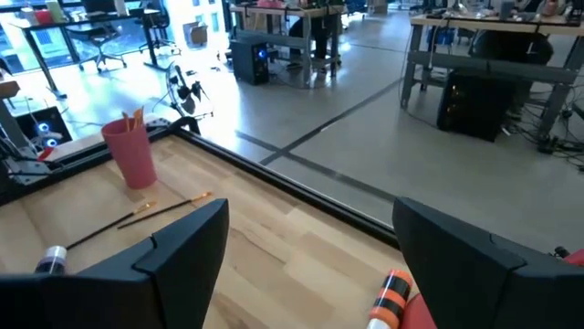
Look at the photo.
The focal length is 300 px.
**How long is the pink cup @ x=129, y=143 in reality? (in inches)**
Approximately 5.6 inches.

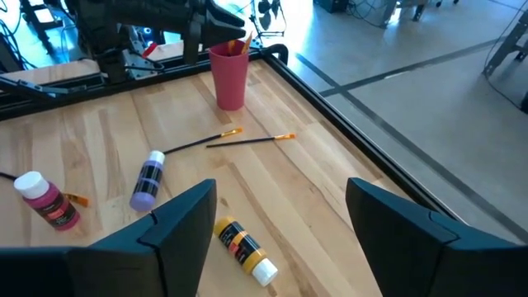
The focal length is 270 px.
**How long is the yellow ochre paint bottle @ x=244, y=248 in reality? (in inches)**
Approximately 4.0 inches.

